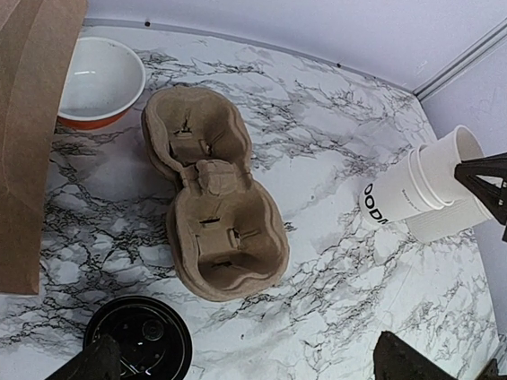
Q: In the left-right direction, how far is the lid at (151, 334) from the fingers?
A: 80 millimeters to the left.
Q: Along the line the hand is pointing, how far ahead of the fingertips does the lid at (151, 334) lie?
A: 100 millimeters.
